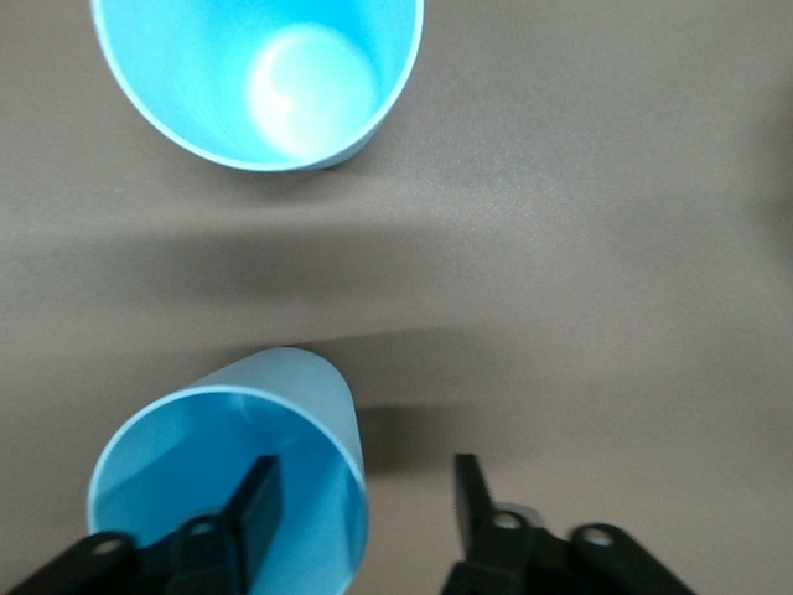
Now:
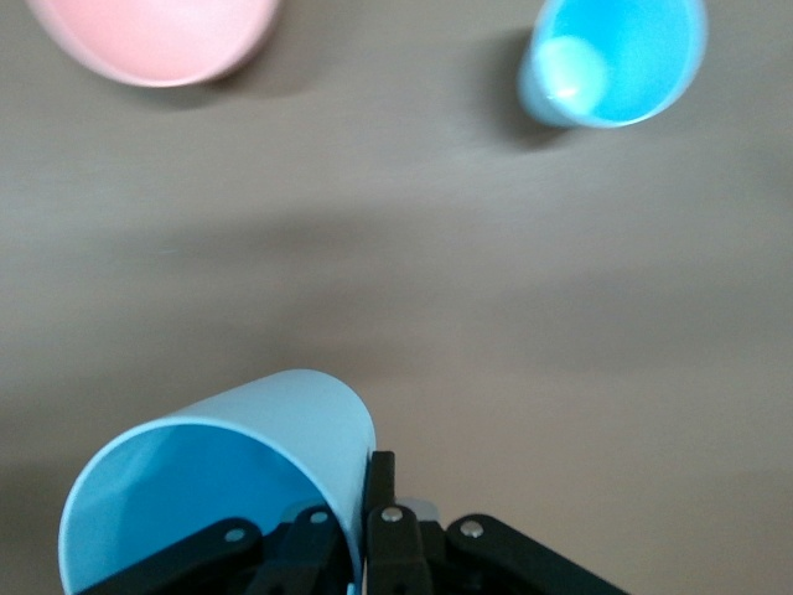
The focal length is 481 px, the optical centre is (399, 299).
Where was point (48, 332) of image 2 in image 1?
out of view
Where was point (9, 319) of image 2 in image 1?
out of view
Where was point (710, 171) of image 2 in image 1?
[541, 254]
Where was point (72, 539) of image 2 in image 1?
moved
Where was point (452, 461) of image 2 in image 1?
out of view
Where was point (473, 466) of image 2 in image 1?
out of view
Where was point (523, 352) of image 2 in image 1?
hidden
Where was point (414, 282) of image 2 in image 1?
[90, 404]
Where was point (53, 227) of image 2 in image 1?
out of view
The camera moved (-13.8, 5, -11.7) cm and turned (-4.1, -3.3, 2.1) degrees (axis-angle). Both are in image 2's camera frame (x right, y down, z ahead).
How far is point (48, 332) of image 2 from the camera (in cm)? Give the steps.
In image 1: out of view, so can't triangulate
Estimated depth ~ 36.2 cm
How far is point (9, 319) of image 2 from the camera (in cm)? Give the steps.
In image 1: out of view, so can't triangulate
Estimated depth ~ 36.1 cm
